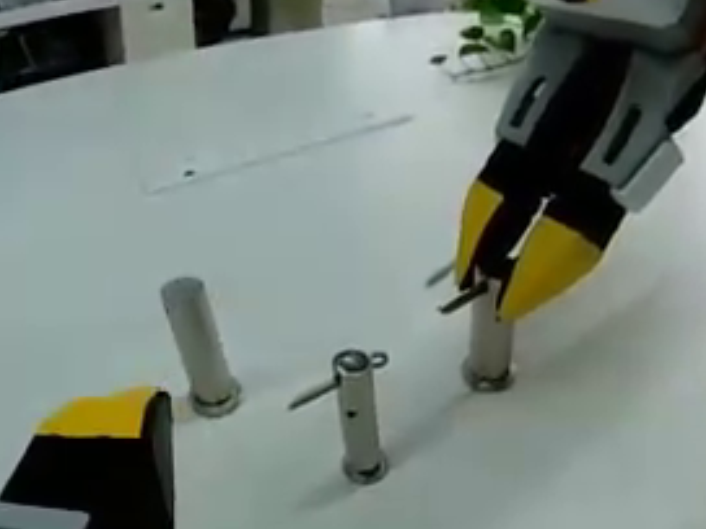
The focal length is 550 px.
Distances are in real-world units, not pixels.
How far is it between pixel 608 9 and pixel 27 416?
322 mm

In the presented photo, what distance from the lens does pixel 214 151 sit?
20.66 inches

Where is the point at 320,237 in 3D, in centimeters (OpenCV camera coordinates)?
(-2.2, -1.9, 38.3)

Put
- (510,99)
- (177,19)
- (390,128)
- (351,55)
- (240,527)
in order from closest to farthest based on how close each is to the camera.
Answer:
(240,527)
(510,99)
(390,128)
(351,55)
(177,19)

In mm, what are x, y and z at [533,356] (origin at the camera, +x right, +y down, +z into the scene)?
(90, 49, 268)

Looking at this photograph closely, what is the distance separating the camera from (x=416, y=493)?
20.8 centimetres

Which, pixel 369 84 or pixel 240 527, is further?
pixel 369 84

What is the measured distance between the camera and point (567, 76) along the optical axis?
0.691ft

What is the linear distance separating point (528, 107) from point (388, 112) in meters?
0.401

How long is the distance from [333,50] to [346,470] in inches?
33.02

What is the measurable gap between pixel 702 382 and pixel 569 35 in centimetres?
18.5

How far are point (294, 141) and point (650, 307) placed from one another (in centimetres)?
37.6

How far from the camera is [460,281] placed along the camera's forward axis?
23.6 cm

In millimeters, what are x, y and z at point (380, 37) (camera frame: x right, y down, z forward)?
(48, -450, 1030)

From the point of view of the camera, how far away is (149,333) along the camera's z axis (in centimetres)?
29.9

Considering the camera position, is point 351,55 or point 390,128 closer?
point 390,128

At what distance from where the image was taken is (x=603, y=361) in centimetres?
25.9

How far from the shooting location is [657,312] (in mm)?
284

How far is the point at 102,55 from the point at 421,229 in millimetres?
3242

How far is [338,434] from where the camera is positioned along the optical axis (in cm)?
23.8

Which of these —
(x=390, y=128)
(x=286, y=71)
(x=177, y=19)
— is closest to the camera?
(x=390, y=128)

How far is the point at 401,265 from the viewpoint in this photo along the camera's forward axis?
1.143 feet

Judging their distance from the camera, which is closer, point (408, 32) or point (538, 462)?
point (538, 462)
